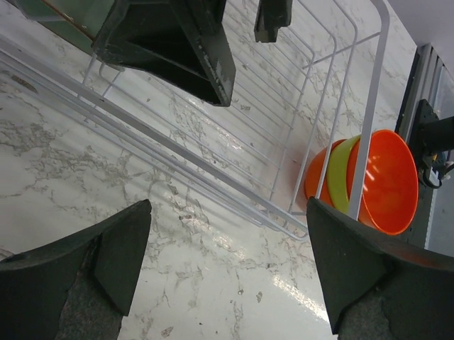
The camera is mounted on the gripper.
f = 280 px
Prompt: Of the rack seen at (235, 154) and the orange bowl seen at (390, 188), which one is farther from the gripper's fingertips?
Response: The orange bowl.

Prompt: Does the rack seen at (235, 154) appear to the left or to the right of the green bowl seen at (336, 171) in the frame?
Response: Left.

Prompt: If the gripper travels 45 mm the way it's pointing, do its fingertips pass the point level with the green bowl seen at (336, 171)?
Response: No.

